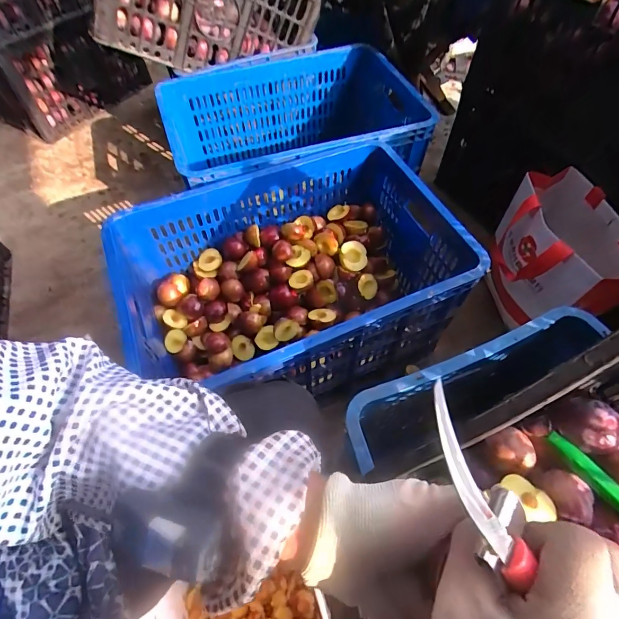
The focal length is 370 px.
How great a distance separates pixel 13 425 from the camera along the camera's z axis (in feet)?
0.72

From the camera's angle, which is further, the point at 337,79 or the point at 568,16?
the point at 337,79

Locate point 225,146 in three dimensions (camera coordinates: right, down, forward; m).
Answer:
(-0.229, -0.443, 1.019)

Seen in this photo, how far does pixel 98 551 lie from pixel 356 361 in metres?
0.46

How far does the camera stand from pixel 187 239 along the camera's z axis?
721 millimetres

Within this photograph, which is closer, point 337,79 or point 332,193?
point 332,193

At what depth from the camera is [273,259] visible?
735 mm

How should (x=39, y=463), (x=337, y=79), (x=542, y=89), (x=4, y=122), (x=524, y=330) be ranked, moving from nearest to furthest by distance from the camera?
(x=39, y=463) → (x=524, y=330) → (x=542, y=89) → (x=337, y=79) → (x=4, y=122)

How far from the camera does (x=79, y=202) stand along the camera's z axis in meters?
1.09

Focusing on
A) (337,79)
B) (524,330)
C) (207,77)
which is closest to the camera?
(524,330)

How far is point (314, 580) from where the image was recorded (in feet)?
0.73

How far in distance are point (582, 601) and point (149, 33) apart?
3.466 ft

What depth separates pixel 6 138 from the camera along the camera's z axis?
1.20 metres

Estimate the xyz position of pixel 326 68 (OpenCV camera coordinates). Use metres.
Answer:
(0.042, -0.600, 0.933)

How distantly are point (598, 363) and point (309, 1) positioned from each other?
3.226 feet

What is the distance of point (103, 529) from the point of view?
0.953ft

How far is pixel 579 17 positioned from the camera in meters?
0.63

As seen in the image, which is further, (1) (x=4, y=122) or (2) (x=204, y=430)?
(1) (x=4, y=122)

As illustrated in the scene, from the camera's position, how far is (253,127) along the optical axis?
1009 millimetres

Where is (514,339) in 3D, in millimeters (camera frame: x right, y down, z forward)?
(270, 40, 492)

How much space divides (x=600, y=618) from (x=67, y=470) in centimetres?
29.9

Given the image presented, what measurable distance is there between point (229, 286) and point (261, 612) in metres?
0.54

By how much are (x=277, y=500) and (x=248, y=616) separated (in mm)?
505
